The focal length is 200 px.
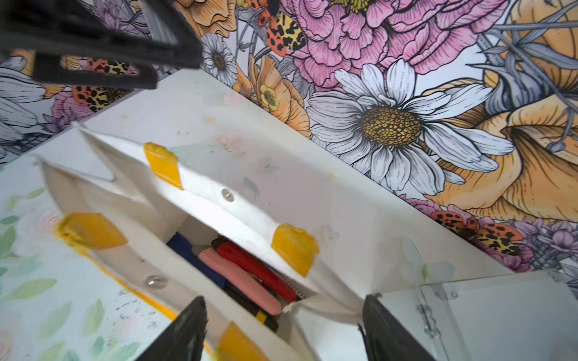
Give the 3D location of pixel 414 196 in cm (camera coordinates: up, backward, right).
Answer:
(-1.7, -44.7, 29.0)

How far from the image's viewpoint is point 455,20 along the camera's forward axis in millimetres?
244

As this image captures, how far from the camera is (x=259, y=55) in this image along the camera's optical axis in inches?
17.30

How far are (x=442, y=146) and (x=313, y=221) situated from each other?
0.838 feet

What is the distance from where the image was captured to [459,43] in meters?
0.255

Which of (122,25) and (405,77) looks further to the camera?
(122,25)

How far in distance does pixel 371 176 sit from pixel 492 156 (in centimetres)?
20.8

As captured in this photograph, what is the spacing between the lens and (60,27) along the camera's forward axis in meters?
0.084

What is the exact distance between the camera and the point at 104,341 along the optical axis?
0.951 feet

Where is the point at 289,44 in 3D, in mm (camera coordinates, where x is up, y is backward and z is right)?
(257, -385, 11)

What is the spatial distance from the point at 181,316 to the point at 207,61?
624 mm

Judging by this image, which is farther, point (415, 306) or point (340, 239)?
point (340, 239)

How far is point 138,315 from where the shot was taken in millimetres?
307

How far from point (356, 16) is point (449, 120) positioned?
206mm

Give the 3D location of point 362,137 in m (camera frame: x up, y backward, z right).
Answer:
(0.101, -0.424, 0.164)

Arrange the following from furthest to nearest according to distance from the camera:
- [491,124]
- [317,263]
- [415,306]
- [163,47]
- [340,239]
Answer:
[340,239] → [491,124] → [415,306] → [317,263] → [163,47]

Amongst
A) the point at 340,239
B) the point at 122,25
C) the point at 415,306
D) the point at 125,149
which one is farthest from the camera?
the point at 122,25

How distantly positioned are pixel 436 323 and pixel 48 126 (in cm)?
81.0

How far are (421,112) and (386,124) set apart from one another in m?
0.058

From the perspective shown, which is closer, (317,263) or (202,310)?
(202,310)

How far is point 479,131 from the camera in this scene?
0.302 meters

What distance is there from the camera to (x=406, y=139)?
37.3cm

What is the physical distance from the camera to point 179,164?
189 mm
